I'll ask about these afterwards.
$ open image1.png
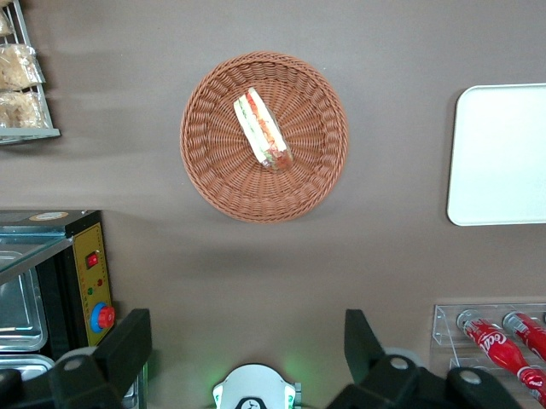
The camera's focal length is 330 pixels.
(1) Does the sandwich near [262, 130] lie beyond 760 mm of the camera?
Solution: no
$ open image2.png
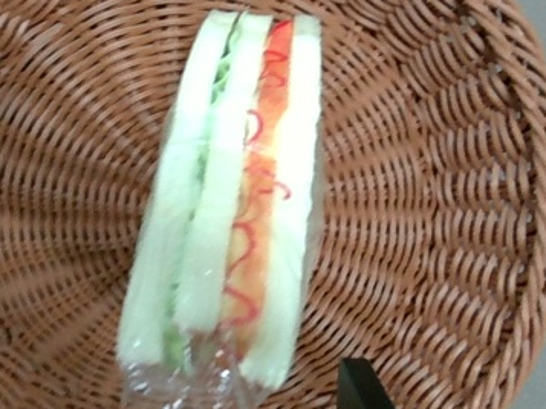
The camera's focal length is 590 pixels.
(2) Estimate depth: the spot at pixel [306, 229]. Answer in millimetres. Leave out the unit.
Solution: 188
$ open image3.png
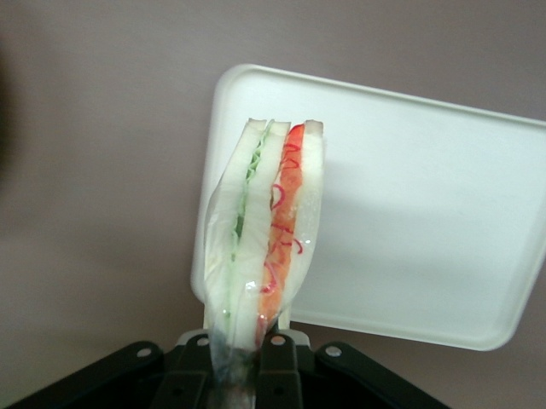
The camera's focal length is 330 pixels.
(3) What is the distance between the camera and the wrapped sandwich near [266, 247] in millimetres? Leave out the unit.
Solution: 141
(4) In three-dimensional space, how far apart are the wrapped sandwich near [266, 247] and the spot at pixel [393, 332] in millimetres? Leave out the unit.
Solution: 326
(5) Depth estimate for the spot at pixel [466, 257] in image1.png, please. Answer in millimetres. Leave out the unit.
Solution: 683
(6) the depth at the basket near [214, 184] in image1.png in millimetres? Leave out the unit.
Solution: 619
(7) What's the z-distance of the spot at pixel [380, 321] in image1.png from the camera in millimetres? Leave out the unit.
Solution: 721
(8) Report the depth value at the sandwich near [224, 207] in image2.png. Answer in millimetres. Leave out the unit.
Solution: 182
